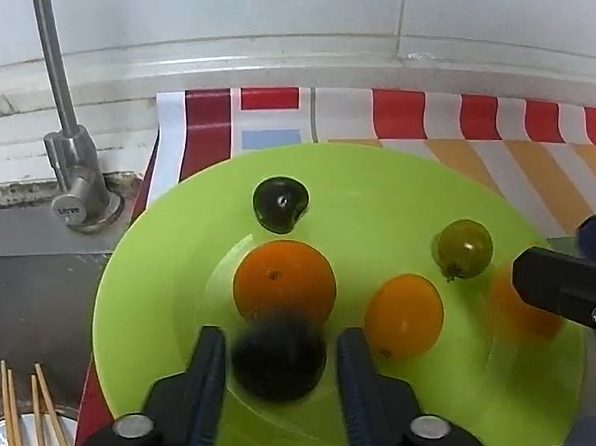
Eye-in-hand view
[request] With respect to the camera, is the blurred dark fruit @ column 279, row 360 moved farther or closer when it's brought to the dark plum @ column 279, row 203?
[reply] farther
[request] In comparison with the dark plum @ column 279, row 203, is the green plum @ column 462, row 247 positioned left or right in the photo?
[reply] right
[request] In this wrist photo, which way must the lime-green plate @ column 151, row 254 be shifted sideways to sit at the horizontal centre?
[reply] right
